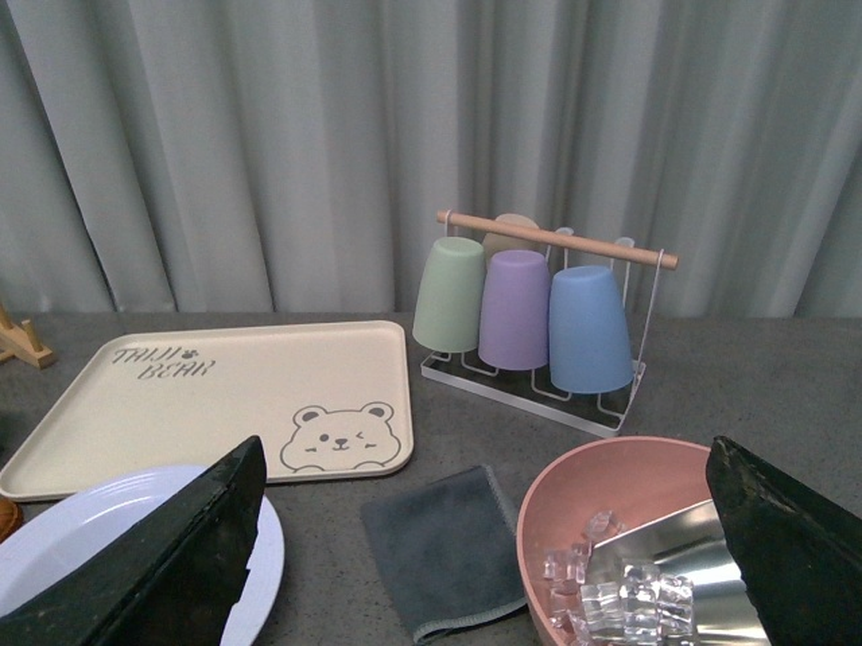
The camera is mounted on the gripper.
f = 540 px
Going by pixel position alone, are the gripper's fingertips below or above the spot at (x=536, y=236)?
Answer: In the camera image, the gripper's fingertips are below the spot at (x=536, y=236).
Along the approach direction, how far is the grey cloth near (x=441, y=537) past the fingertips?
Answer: The grey cloth near (x=441, y=537) is 21.2 cm ahead.
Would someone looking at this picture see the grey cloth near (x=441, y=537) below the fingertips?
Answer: Yes.
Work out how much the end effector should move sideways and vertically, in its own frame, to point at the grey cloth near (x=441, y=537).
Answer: Move the gripper 0.1 cm to the left and 29.0 cm down.
